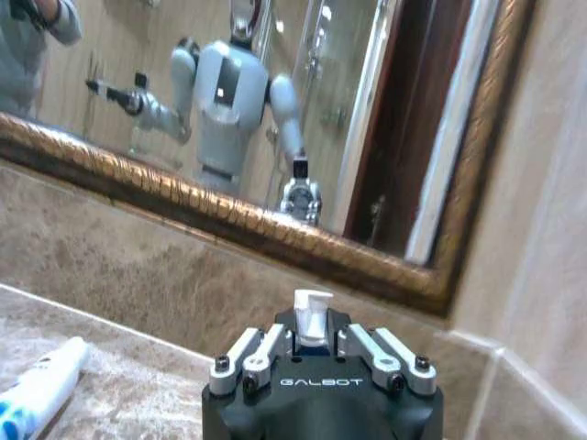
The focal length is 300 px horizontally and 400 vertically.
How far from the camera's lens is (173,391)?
0.357m

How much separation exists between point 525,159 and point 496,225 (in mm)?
78

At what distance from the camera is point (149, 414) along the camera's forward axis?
0.319 meters

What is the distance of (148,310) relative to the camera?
0.421 meters

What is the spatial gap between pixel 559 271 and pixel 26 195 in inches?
27.68

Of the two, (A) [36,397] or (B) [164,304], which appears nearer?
(A) [36,397]

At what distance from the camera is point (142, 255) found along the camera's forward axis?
413 mm

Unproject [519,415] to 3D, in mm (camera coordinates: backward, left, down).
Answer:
(-369, -279, 177)

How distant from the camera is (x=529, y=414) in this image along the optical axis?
35.6 centimetres

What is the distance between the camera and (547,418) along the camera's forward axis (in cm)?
33.6

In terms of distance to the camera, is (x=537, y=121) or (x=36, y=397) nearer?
(x=36, y=397)

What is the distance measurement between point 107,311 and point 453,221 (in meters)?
0.489

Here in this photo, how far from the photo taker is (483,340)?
433 mm

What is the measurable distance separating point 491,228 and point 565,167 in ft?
0.352

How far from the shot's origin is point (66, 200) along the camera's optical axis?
0.404 metres

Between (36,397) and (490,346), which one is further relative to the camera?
(490,346)

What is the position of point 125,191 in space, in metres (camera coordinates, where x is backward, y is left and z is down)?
(-0.401, 0.230, -0.036)

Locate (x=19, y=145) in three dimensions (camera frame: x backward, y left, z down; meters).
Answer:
(-0.390, 0.363, -0.080)

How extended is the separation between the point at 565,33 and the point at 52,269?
0.741 meters

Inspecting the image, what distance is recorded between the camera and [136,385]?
34.7cm

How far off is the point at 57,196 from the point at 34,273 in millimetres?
90
